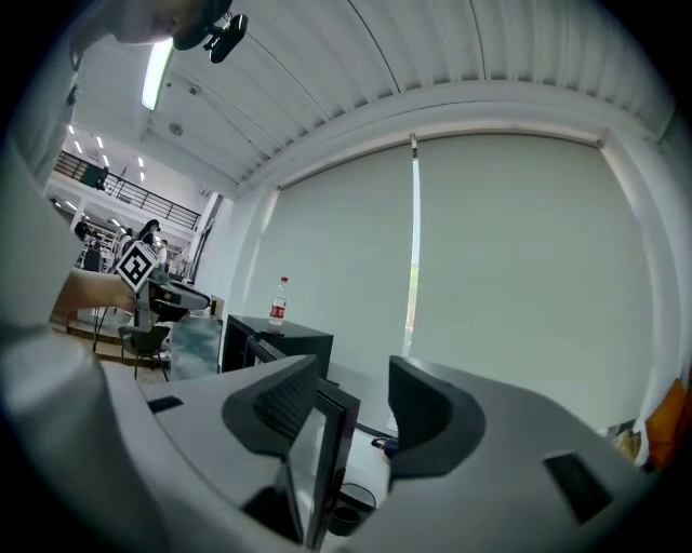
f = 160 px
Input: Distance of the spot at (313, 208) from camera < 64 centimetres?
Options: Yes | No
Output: No
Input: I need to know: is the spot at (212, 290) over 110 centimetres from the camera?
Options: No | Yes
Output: Yes
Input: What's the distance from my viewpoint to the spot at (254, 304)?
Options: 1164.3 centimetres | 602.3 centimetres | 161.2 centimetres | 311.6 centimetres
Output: 161.2 centimetres
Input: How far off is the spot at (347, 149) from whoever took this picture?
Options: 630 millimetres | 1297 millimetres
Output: 1297 millimetres
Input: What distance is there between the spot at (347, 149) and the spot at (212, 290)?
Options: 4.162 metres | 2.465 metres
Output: 2.465 metres
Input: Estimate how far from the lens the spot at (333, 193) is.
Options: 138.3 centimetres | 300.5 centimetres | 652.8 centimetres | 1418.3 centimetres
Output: 138.3 centimetres
